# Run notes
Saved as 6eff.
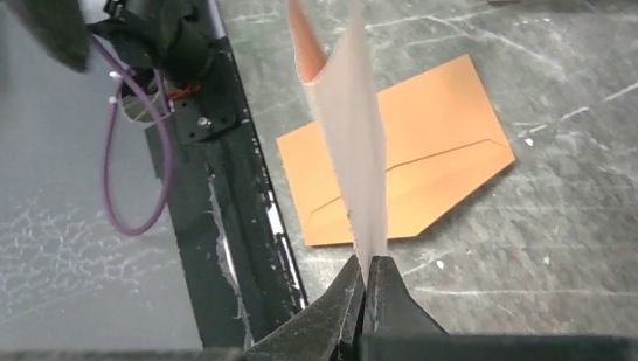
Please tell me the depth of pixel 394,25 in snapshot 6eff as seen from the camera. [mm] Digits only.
544

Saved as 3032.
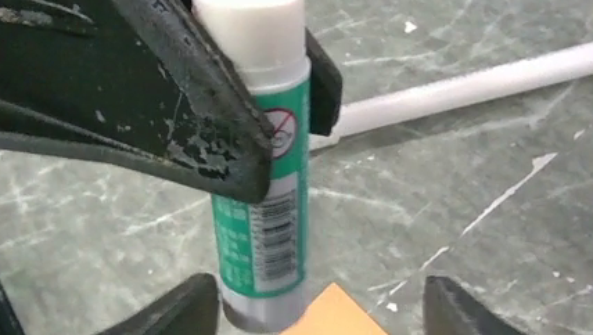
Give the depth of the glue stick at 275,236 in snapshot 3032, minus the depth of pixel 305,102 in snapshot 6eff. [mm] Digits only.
-444

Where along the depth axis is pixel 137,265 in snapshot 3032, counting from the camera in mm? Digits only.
523

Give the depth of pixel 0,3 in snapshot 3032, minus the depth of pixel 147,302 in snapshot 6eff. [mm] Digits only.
-464

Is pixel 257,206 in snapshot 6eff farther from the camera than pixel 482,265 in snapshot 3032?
Yes

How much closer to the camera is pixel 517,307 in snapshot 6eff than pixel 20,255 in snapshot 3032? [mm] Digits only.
140

